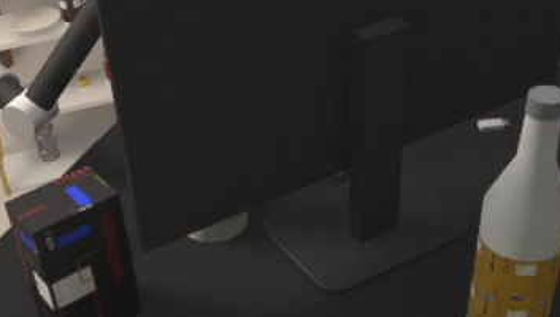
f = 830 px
**Question:** Find the depth of the spot at column 500, row 260. No need to be exact.
**Answer:** 79 cm

**Question:** What's the distance to the bottle at column 521, row 241 from the camera position? No need to be exact.
**Answer:** 77 cm

**Question:** Which is the closer of the two, the box at column 76, row 255 or the spot at column 535, row 91?
**Answer:** the spot at column 535, row 91

